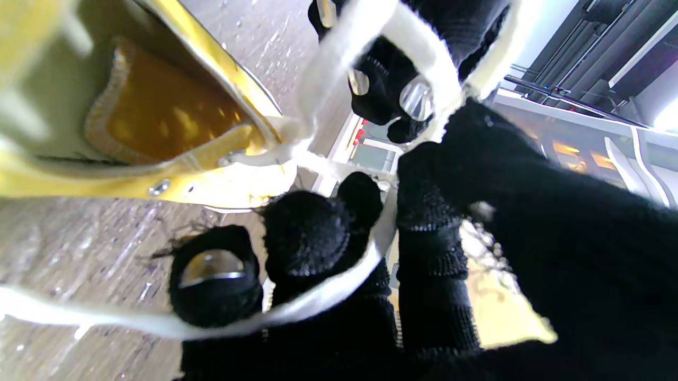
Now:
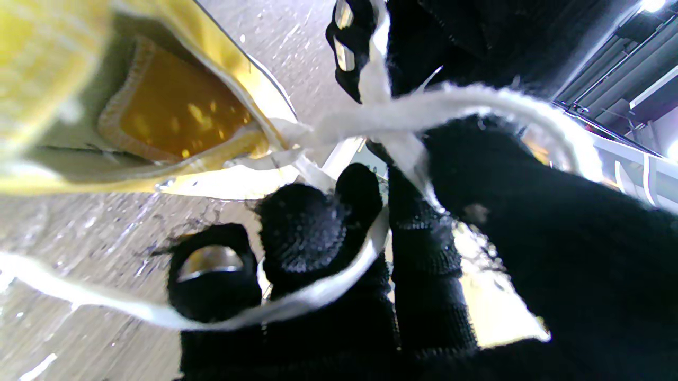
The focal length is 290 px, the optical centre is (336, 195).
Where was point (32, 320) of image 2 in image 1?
[34, 353]
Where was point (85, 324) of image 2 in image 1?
[90, 355]
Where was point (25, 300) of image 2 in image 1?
[24, 332]
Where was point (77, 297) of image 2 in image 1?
[79, 326]
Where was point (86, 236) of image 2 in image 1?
[83, 258]
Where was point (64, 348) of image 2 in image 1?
out of view
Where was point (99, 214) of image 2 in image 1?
[95, 234]
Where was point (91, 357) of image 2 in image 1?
out of view
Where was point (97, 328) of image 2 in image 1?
[104, 359]
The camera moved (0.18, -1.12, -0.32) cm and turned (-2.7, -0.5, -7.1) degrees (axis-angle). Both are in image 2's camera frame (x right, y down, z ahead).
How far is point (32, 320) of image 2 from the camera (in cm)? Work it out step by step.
Match in image 1: (34, 353)
Lens distortion: too large to triangulate
Estimated depth ~ 13.0 cm
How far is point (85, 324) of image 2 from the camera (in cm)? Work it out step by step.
Match in image 1: (90, 355)
Lens distortion: small
With the camera's turn undone = (90, 355) rotated by (2.7, 0.5, 7.1) degrees = (83, 306)
Parallax in y = 306 - 324 = -18 px
Pixels from centre = 306 - 195 = 111 px
Depth = (focal length * move down - pixels from centre * move ahead) / parallax = (290 * (-1.12) - 111 * (-0.32)) / (-18) = (-324.8 - (-35.52)) / (-18) = -289.28 / (-18) = 16.1 cm
